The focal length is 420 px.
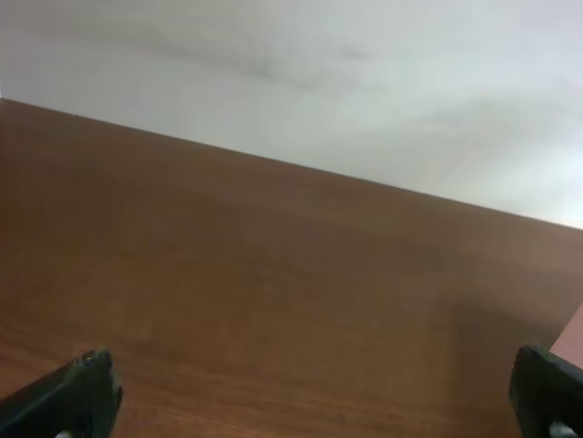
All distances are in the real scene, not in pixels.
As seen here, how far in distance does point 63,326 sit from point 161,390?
0.093 m

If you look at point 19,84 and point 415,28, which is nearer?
point 415,28

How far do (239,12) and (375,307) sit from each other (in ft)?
1.379

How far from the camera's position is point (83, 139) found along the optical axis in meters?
0.583

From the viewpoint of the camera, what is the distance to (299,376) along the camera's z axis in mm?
300

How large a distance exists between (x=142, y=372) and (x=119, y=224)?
0.618 feet

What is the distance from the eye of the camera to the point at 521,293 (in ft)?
1.416

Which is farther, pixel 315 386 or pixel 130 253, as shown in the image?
pixel 130 253

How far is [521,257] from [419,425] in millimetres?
310

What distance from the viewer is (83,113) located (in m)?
0.654

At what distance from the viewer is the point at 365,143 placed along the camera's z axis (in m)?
0.599

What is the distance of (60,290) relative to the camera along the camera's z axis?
339 millimetres

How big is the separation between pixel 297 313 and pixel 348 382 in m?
0.077

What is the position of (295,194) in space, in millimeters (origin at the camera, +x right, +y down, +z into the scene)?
(6, -32, 545)

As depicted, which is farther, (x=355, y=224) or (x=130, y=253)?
(x=355, y=224)

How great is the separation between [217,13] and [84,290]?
1.312ft

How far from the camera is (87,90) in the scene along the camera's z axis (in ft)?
2.089

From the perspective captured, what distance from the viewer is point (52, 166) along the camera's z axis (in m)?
0.507

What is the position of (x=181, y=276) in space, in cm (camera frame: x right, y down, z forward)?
(-9.6, 5.1, 37.4)

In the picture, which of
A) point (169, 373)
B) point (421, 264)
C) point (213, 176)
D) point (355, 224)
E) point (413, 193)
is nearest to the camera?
point (169, 373)

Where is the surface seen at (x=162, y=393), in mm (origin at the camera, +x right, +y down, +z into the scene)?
(-83, 114, 273)

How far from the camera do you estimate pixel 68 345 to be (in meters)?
0.295

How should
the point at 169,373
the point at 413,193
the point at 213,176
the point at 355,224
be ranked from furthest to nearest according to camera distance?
the point at 413,193 > the point at 213,176 > the point at 355,224 > the point at 169,373
